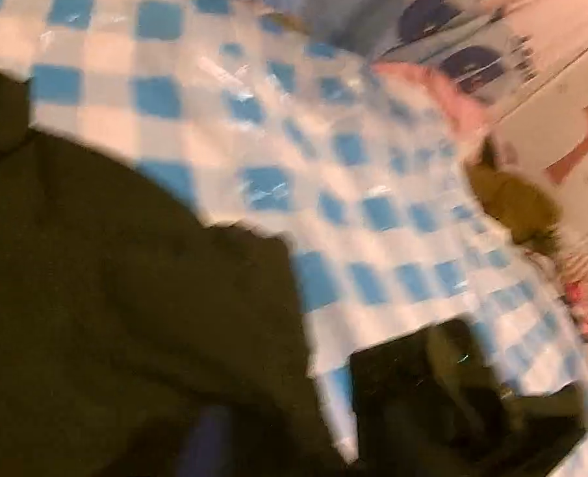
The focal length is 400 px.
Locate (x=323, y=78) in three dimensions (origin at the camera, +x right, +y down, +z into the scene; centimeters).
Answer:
(4.6, -26.7, 62.4)

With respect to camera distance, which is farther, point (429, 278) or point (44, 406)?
point (429, 278)

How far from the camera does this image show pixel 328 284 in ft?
1.23

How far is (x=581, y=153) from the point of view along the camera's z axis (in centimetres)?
131.9

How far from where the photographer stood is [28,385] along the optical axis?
13.8 cm

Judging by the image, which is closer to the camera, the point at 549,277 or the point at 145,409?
the point at 145,409

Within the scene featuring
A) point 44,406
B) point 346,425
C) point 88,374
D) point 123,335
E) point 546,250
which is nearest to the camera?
point 44,406

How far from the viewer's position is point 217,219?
0.35 metres

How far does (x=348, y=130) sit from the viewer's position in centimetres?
61.0

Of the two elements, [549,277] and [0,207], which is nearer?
[0,207]

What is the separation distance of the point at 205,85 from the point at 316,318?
0.28 metres

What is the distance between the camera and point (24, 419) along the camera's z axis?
0.412 ft

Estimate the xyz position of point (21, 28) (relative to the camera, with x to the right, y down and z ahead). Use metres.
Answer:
(-0.265, -0.225, 0.289)

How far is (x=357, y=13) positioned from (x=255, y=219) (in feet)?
2.50

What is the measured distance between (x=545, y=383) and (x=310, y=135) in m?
0.64

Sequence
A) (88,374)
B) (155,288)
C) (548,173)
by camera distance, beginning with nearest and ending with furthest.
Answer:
(88,374) → (155,288) → (548,173)

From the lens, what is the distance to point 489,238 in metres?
0.99

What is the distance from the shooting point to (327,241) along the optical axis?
426 millimetres

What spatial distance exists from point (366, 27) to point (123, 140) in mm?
777

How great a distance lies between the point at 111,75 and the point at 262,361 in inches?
12.64

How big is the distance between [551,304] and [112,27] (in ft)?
3.70

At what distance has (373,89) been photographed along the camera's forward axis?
702 millimetres

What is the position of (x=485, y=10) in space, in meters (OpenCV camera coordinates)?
(0.547, -0.706, 0.951)
